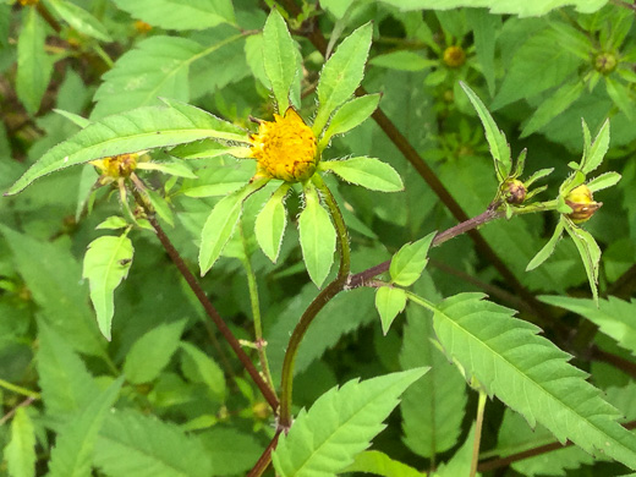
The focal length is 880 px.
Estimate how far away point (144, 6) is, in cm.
22.6
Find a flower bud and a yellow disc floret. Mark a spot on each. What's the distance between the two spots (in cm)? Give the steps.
Flower bud: at (581, 204), depth ~ 15.6 cm
Yellow disc floret: at (284, 148), depth ~ 15.4 cm
Difference in the image plane ~ 5.3 cm
Depth difference = 15.6 - 15.4 = 0.2 cm
Straight-line distance = sqrt(difference in the image plane**2 + depth difference**2) = sqrt(5.3**2 + 0.2**2) = 5.3 cm
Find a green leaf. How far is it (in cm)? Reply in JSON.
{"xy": [131, 137], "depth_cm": 15.1}
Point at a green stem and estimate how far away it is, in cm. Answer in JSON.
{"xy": [316, 301], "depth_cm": 17.0}
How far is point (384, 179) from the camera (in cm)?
15.3
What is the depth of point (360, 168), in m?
0.155
